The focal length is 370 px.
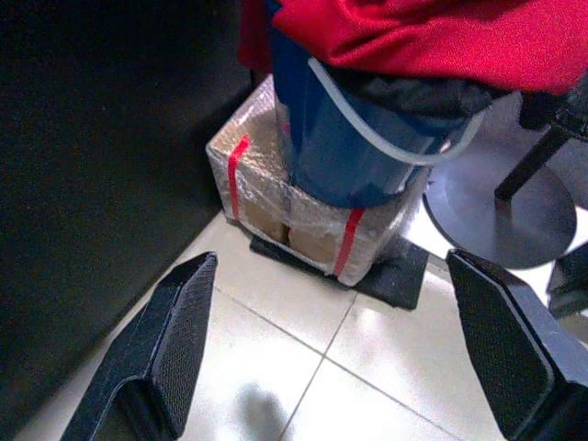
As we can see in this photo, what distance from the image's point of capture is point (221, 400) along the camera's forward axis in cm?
68.2

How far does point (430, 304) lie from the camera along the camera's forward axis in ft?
2.567

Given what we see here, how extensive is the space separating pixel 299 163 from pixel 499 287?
457 millimetres

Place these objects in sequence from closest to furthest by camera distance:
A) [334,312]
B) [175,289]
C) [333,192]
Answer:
1. [175,289]
2. [333,192]
3. [334,312]

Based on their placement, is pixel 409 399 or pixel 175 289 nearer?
pixel 175 289

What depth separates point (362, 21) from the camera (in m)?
0.222

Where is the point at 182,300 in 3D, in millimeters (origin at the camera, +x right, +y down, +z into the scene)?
(-24, 18, 83)

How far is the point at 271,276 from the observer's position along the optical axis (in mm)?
794

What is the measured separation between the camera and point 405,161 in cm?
37.1

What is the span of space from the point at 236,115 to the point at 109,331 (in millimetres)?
470

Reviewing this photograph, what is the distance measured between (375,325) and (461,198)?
344mm

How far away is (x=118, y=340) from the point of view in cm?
7.5

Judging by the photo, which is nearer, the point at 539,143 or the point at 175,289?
the point at 175,289

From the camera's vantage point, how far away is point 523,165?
748mm

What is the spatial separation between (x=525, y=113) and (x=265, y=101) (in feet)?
1.476

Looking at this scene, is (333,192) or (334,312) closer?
(333,192)

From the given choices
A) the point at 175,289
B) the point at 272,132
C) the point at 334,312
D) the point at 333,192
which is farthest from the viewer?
the point at 334,312

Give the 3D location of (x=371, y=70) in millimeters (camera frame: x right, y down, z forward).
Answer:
(52, -97, 247)

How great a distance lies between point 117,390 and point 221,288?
73.1cm

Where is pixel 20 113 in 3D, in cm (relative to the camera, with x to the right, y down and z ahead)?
(-26.0, -10.0, 36.3)

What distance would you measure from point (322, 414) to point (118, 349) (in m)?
0.696

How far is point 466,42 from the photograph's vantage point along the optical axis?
22.0 cm

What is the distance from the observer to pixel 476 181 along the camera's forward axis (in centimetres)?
86.3
